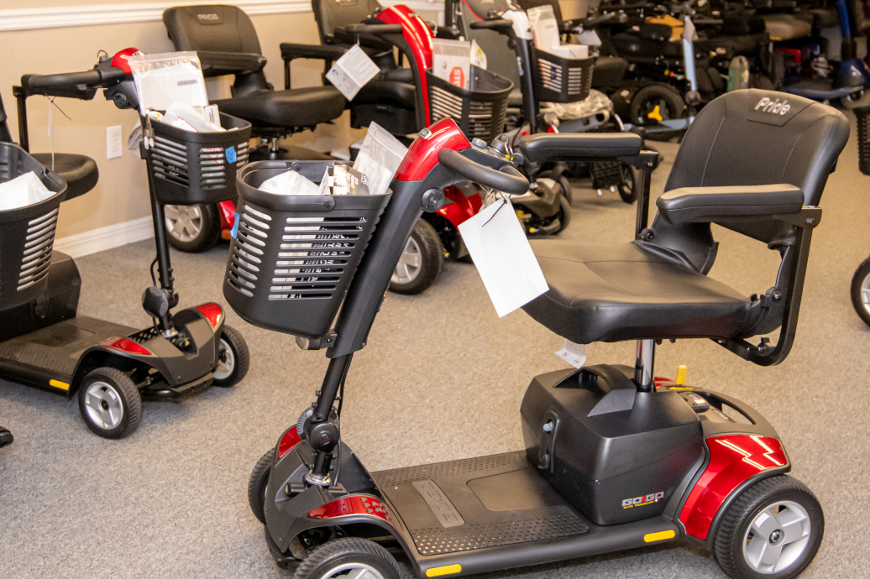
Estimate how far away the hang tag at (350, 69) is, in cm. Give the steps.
Opposite edges: (335, 87), (368, 55)
Actual span ≈ 12.7 cm
Span in pixels = √((368 − 335)² + (87 − 55)²) = 46 px
Focal length ≈ 1090 px
Depth = focal length × actual span ÷ span in pixels = 1090 × 12.7 ÷ 46 = 300.9 cm
